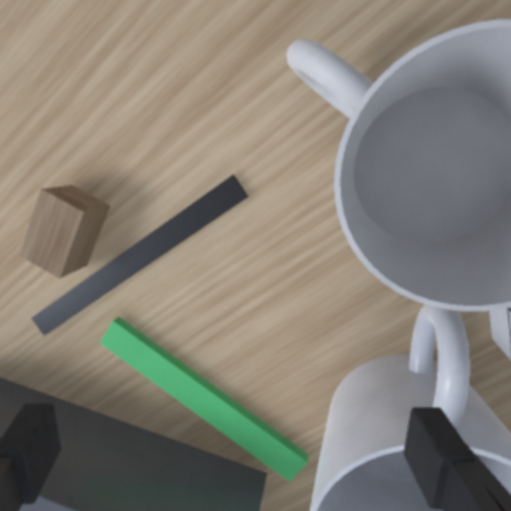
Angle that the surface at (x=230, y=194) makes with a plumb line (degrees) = 90
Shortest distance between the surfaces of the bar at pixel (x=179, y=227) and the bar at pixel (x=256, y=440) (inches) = 0.6
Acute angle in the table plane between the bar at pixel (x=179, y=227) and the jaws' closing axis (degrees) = 35
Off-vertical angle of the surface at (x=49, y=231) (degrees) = 90
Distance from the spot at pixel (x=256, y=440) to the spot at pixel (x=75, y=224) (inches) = 6.1
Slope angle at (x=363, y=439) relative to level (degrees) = 85
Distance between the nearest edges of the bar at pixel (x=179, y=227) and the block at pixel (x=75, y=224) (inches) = 0.2
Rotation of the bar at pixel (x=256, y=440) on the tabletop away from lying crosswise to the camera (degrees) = 34
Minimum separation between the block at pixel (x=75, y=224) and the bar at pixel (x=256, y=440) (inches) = 1.4
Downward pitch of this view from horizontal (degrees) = 74
